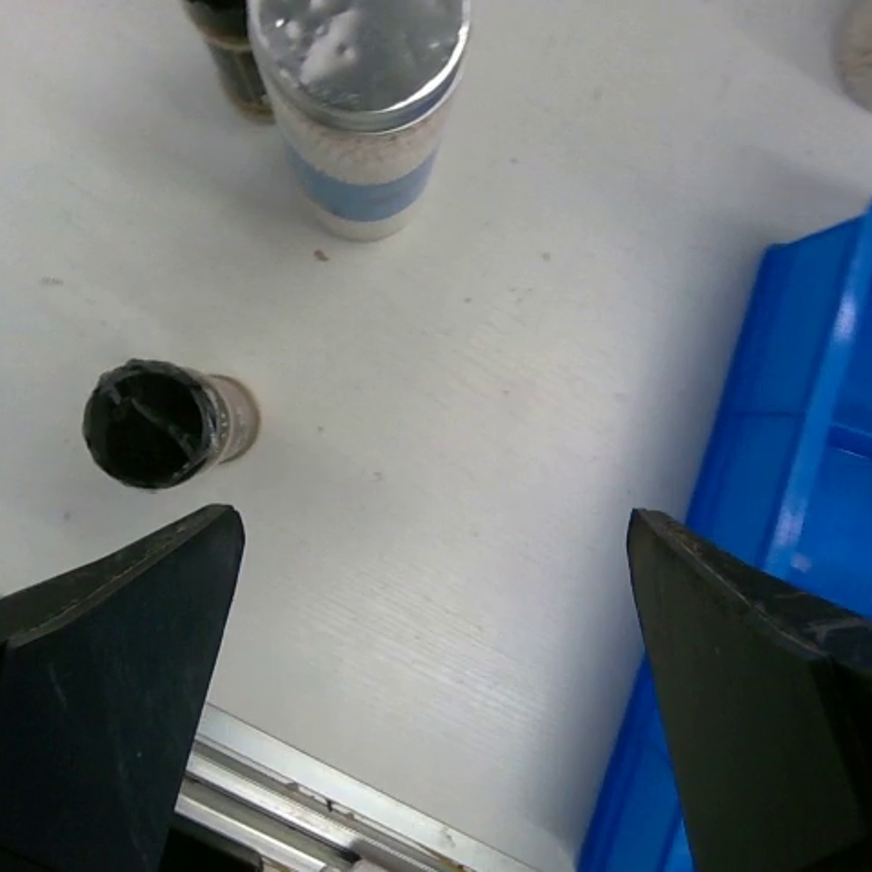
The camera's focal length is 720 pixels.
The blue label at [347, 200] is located 6 inches from the end effector's fingertips.
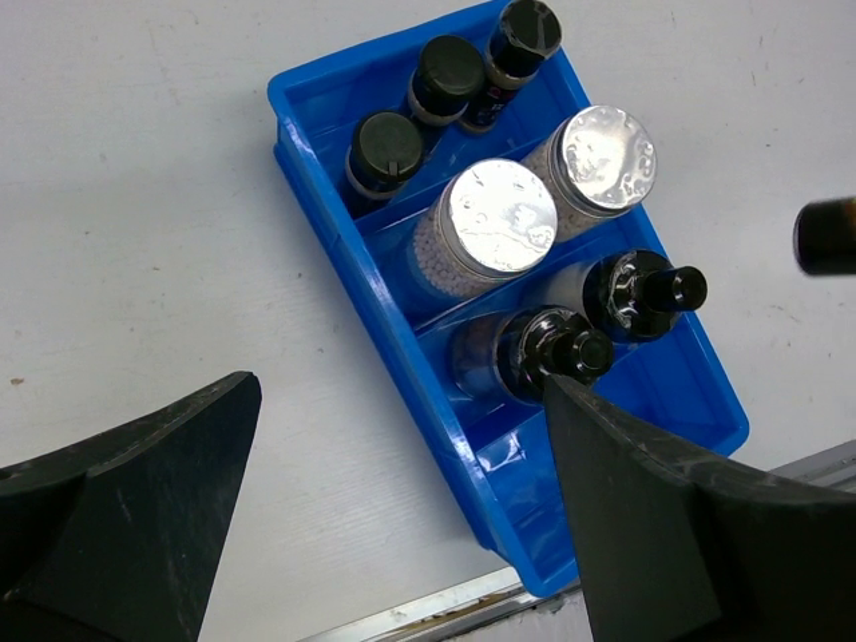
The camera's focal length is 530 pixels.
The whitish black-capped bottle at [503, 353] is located 6 inches from the end effector's fingertips.
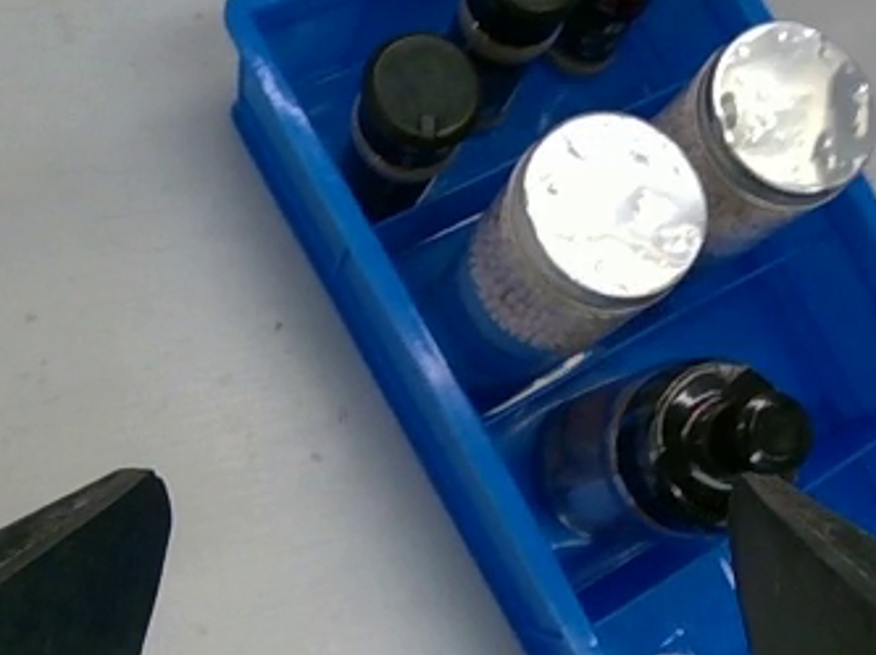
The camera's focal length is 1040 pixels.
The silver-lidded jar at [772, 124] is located 8 inches from the end effector's fingertips.
